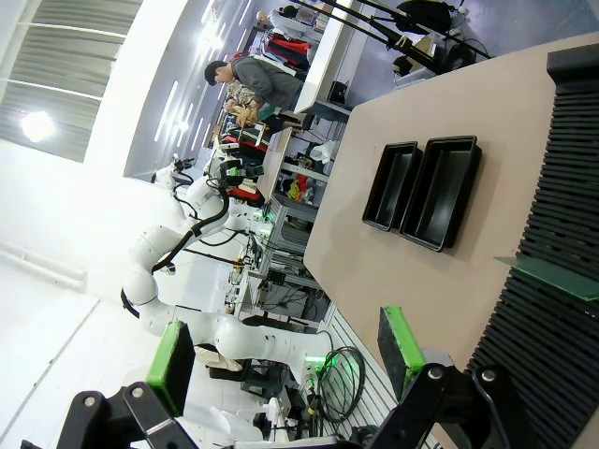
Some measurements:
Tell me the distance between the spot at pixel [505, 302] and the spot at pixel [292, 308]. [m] 3.24 metres.
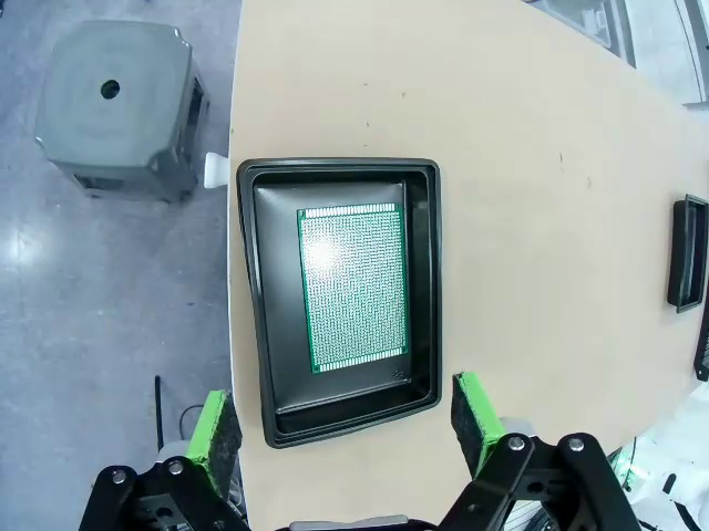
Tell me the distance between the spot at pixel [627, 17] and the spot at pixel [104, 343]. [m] 3.13 metres.
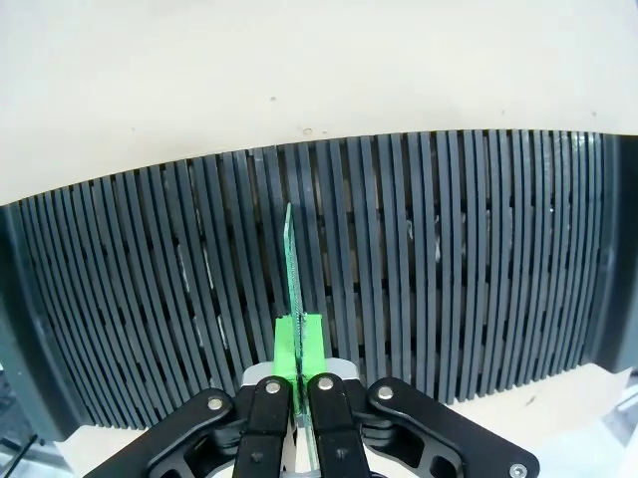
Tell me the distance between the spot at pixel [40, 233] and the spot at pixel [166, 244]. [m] 0.09 metres.
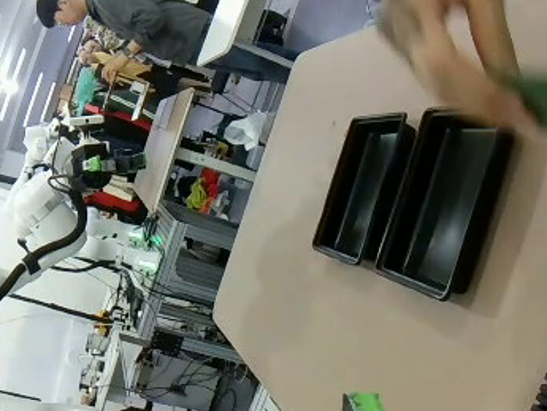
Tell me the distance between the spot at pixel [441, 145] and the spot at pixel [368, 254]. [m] 0.16 metres.
